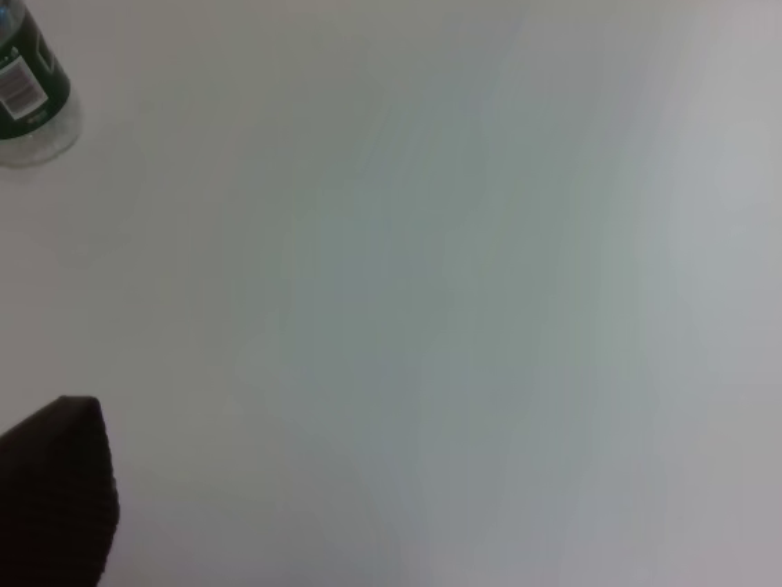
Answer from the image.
What direction, left or right, puts the gripper in line with the bottle? Tell me briefly.

From what I can see, left.

What's the approach-axis offset to the bottle from the fingertips? Give it in metres. Tell me briefly.

About 0.360 m, forward only.

